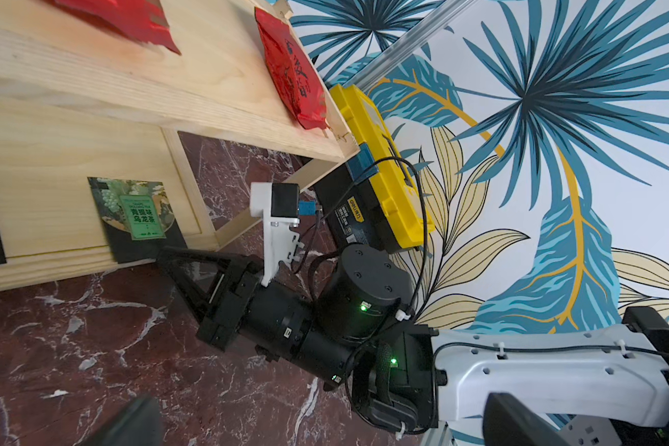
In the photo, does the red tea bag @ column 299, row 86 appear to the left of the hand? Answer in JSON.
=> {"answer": true}
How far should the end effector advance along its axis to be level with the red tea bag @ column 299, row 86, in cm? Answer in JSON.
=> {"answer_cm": 22.8}
